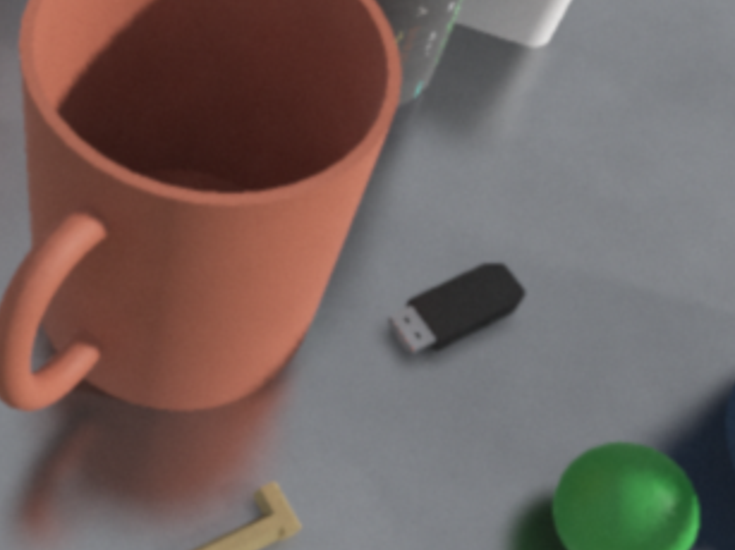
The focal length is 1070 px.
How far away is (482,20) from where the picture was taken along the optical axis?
1.405 ft

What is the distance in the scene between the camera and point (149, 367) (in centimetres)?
29.4

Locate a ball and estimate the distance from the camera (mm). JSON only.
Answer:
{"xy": [626, 510], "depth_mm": 296}

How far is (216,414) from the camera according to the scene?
1.050ft

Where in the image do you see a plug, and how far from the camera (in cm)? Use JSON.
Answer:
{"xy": [458, 307], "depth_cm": 35.2}

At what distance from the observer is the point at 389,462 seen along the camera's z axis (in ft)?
1.068

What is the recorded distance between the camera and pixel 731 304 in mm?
389

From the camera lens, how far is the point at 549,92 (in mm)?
423

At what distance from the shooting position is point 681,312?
1.253ft

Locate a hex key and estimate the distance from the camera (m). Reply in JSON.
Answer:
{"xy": [245, 534], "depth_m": 0.295}
